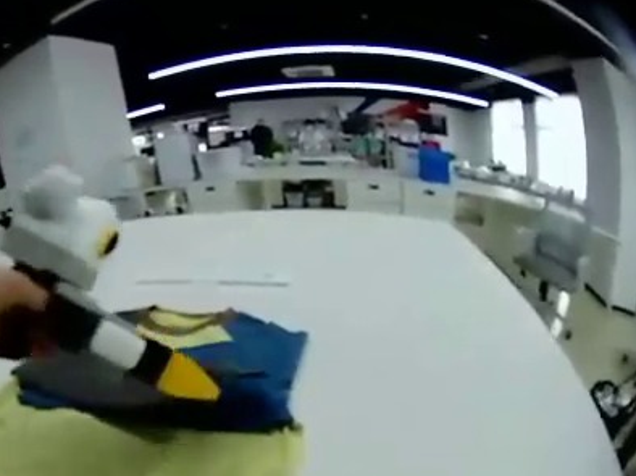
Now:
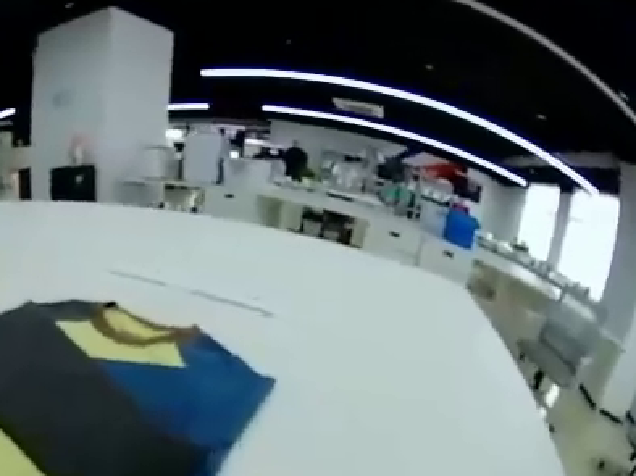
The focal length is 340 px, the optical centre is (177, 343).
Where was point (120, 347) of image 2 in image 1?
[174, 338]
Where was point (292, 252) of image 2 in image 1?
[288, 227]
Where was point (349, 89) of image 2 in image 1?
[295, 56]
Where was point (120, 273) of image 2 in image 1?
[145, 282]
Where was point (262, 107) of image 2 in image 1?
[216, 94]
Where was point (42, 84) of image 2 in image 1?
[1, 125]
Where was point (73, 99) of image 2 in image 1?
[36, 132]
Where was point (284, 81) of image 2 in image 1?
[231, 64]
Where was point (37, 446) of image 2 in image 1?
[141, 425]
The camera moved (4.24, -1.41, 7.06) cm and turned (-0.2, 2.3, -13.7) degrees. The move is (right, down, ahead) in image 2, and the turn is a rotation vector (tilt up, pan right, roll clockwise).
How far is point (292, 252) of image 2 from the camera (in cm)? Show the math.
Same point in image 1: (288, 227)
Lens distortion: too large to triangulate
Depth ≈ 74.6 cm
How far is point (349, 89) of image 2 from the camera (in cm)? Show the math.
Same point in image 1: (295, 56)
Lens distortion: too large to triangulate
Depth ≈ 390.8 cm
